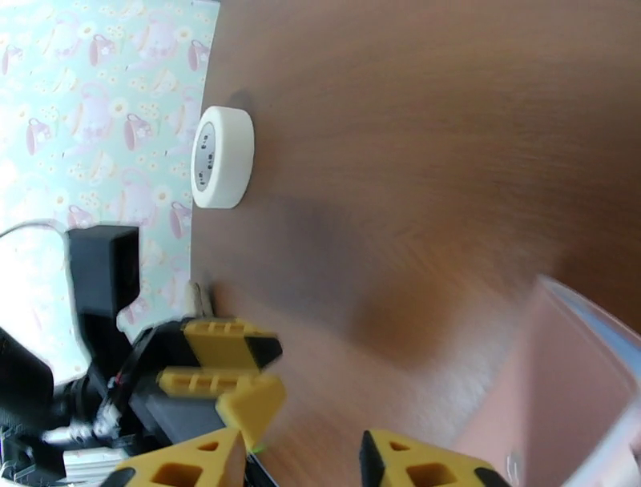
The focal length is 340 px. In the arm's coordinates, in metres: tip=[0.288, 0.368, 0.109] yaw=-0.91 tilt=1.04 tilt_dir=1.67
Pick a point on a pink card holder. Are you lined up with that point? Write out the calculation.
Pink card holder: at (557, 420)
Spot straight below the gripper: (481, 366)
Error right in the image: about 0.046 m
Error up in the image: about -0.021 m
Image right, in the arm's axes = (cos(yaw), sin(yaw)) = (cos(-0.91), sin(-0.91)) = (0.614, -0.790)
Image up, in the arm's axes = (-sin(yaw), cos(yaw)) = (0.790, 0.614)
Move = error right * image right + error up * image up = 0.046 * (0.614, -0.790) + (-0.021) * (0.790, 0.614) = (0.012, -0.049) m
Goal = tip + move = (0.288, 0.368) + (0.012, -0.049) = (0.300, 0.319) m
Distance to move = sqrt(0.012^2 + (-0.049)^2) = 0.050 m
Lined up (within 0.02 m)? 0.050 >= 0.02, so no
